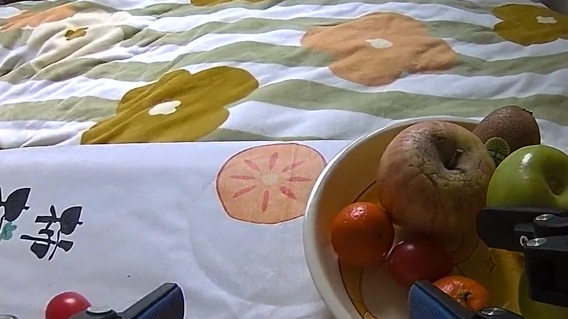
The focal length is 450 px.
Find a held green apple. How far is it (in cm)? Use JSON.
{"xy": [538, 177], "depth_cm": 17.4}
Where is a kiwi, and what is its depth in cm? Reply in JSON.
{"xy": [508, 126], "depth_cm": 26.3}
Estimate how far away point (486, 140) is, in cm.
26.9
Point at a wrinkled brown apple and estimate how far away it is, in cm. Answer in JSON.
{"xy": [433, 177], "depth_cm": 22.5}
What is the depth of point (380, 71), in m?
0.741
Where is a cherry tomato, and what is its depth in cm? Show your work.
Location: (418, 262)
Endpoints: (388, 264), (451, 253)
Apparent size = sqrt((451 - 388)^2 + (264 - 253)^2) = 64 px
True size: about 3.5 cm
Depth = focal length * true size / apparent size = 450 * 3.5 / 64 = 24.6 cm
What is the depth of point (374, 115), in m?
0.659
